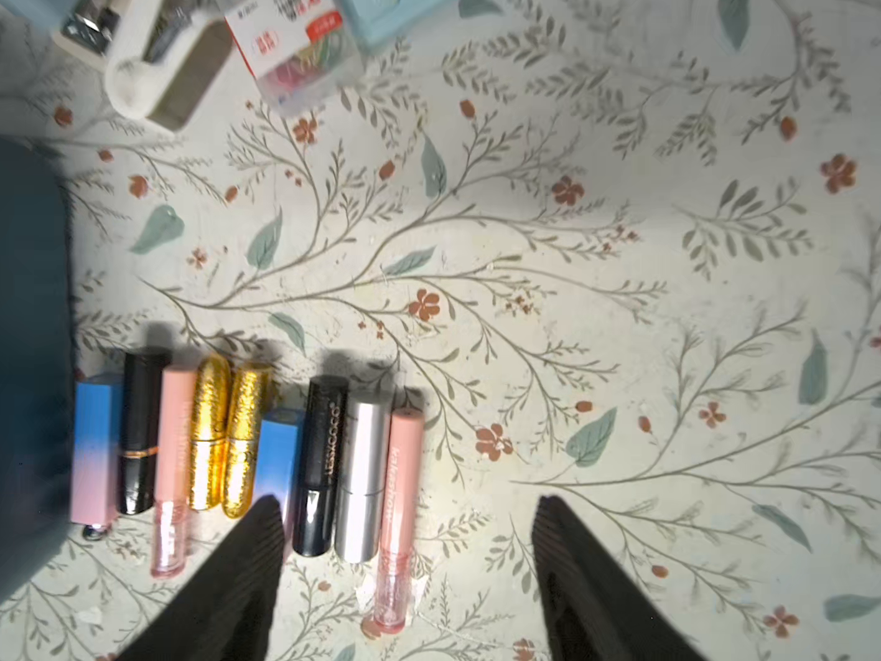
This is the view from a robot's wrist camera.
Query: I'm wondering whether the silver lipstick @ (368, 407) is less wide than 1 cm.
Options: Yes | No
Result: No
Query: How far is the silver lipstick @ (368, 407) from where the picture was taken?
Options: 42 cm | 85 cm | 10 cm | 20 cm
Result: 20 cm
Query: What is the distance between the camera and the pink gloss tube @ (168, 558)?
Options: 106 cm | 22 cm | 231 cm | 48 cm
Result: 22 cm
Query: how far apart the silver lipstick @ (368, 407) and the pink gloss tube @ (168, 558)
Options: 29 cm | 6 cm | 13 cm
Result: 13 cm
